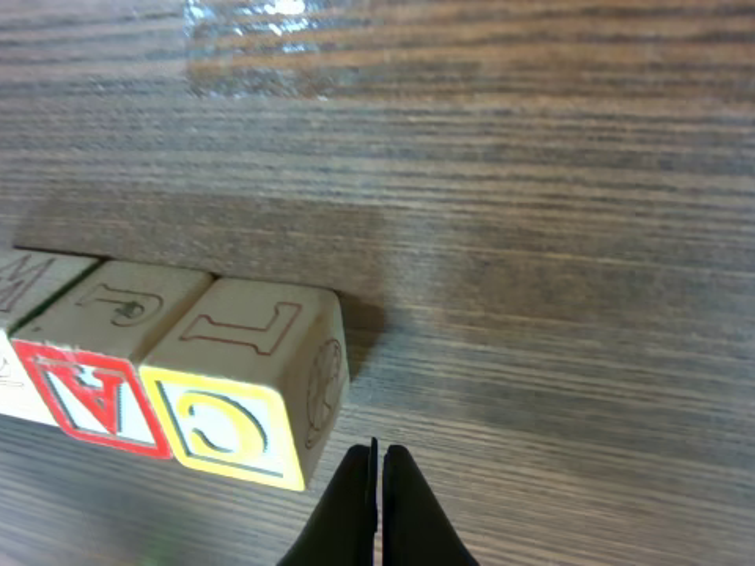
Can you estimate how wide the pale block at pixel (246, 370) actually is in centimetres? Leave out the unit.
4.1

